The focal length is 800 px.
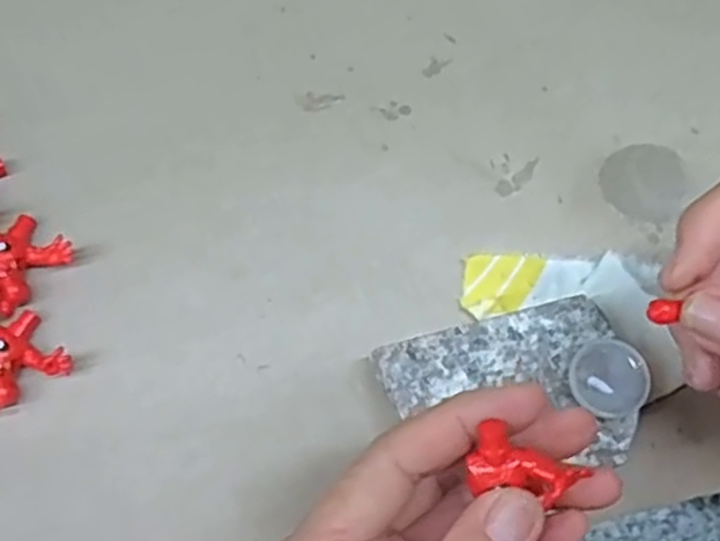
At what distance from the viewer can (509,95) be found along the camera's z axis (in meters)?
0.330

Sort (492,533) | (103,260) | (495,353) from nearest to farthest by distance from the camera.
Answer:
(492,533)
(495,353)
(103,260)

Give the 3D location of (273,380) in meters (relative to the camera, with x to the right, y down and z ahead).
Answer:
(-0.032, 0.040, 0.295)

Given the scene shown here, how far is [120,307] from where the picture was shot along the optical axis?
30.8 cm

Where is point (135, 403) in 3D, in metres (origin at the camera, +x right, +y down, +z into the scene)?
(-0.083, 0.049, 0.298)

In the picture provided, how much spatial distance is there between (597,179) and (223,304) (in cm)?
15.5

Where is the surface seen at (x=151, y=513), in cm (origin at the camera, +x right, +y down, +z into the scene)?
(-7.3, 8.6, 28.5)

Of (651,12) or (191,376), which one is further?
(651,12)

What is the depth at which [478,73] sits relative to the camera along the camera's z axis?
33.2 centimetres

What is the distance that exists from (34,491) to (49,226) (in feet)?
0.327

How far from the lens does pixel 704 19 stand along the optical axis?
33.9cm

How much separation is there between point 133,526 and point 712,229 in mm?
215

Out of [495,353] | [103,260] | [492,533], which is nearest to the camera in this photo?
[492,533]

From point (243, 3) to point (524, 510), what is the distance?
0.802 feet

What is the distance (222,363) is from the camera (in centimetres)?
29.7

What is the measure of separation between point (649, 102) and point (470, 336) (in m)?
0.130

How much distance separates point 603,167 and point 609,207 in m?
0.017

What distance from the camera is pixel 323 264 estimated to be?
307 mm

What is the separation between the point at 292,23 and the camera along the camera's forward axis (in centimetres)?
34.1

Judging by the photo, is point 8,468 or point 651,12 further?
point 651,12

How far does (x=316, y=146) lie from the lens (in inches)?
12.67

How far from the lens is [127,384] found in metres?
0.300
